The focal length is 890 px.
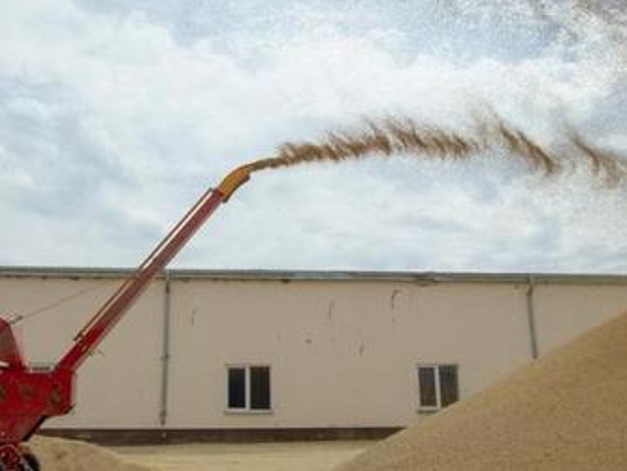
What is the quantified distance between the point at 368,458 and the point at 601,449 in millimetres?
3405

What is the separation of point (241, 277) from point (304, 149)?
9.78 m

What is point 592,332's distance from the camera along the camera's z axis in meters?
12.0

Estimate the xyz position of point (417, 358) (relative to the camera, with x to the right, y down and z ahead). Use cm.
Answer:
(248, 298, 2209)

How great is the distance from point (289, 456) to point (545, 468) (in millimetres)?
9262

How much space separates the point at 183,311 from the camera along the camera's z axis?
2104 centimetres

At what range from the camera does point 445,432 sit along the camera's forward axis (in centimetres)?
1061

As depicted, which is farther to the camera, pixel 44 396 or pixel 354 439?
pixel 354 439

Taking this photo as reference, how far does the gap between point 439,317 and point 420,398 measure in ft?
6.67

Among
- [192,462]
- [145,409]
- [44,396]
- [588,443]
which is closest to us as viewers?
[588,443]

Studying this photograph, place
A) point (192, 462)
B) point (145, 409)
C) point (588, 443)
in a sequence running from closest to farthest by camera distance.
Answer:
point (588, 443) → point (192, 462) → point (145, 409)

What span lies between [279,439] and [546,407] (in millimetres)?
12176

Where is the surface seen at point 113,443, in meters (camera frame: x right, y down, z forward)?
(-4.60, 4.77, 20.35)

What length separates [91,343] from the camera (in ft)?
37.3

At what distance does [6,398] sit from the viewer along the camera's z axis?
10.3 m

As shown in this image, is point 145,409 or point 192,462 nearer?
point 192,462

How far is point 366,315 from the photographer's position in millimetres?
22004

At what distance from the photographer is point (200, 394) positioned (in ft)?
68.1

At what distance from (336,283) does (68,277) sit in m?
6.47

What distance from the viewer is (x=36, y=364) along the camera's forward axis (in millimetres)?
20654

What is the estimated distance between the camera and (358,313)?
2197 cm

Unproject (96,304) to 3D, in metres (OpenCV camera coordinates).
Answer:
(-5.15, 1.63, 20.79)
